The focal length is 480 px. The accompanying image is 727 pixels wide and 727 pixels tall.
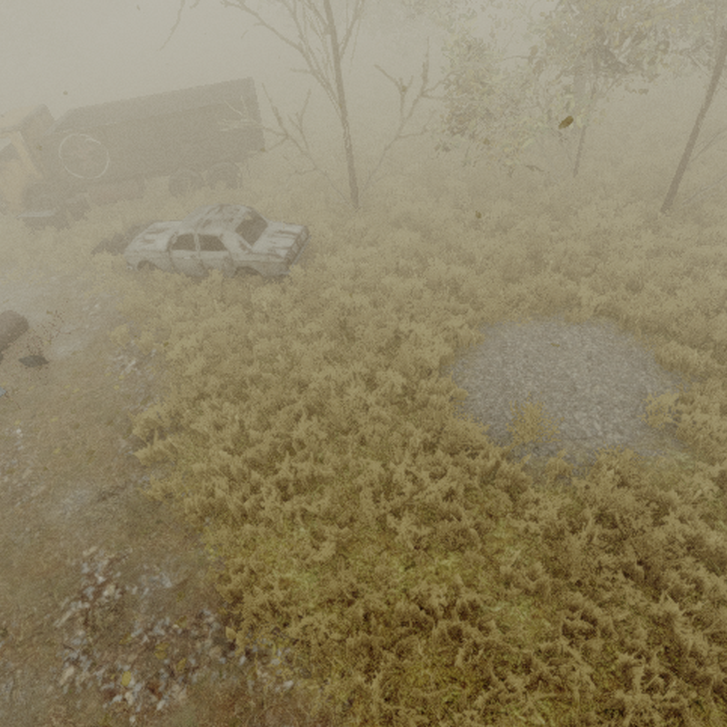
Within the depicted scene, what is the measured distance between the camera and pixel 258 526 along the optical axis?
6.23 meters

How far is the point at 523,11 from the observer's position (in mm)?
12634

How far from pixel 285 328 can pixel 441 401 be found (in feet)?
11.5

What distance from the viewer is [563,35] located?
40.7ft

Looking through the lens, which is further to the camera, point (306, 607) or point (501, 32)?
point (501, 32)

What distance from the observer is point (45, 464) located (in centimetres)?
751

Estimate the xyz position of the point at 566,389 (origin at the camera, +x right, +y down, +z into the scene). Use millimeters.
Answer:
(3204, 430, 7922)

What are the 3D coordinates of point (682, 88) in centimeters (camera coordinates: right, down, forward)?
(1050, -909, 1720)

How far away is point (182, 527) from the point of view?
6.47 metres

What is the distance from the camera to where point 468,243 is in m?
11.0

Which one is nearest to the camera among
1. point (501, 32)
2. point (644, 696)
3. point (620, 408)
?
point (644, 696)

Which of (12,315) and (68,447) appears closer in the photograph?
(68,447)

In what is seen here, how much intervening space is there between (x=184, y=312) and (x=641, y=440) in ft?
28.6

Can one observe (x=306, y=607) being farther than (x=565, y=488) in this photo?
No

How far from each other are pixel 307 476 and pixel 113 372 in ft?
16.4

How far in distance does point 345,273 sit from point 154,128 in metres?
7.71

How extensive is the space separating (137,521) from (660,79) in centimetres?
2186

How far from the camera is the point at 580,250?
32.8 feet

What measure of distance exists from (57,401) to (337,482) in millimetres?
5878

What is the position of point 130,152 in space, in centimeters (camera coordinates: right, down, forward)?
(-680, -608, 1375)

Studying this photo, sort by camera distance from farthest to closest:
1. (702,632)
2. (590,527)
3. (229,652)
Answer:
1. (590,527)
2. (229,652)
3. (702,632)

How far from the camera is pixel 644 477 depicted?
6.30 metres

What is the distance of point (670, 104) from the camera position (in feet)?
52.5
